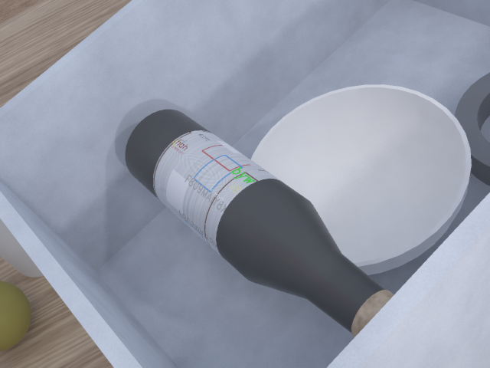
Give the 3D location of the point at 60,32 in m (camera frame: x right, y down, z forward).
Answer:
(-0.230, -0.189, 0.791)

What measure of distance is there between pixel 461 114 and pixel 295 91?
0.532 feet

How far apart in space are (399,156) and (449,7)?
0.174m

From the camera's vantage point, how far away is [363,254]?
449mm

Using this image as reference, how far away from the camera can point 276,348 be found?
435 mm

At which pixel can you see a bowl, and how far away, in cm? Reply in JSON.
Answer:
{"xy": [374, 169], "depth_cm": 49.0}

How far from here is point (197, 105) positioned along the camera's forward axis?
1.698 ft

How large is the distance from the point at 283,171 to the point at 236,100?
0.090 m

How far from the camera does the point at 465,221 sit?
25.6 centimetres

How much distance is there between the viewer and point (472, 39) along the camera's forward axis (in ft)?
1.783

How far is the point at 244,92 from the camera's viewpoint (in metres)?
0.544

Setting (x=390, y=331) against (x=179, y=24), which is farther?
(x=179, y=24)

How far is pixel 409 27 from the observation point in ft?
1.899

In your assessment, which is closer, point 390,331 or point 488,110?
point 390,331

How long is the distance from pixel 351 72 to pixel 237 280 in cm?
22.0

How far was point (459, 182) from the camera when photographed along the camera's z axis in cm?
42.3

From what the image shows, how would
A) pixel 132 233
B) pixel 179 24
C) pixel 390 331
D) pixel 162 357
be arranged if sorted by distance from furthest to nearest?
pixel 132 233
pixel 179 24
pixel 162 357
pixel 390 331

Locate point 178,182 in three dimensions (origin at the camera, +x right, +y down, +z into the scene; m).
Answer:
(-0.042, -0.001, 0.404)
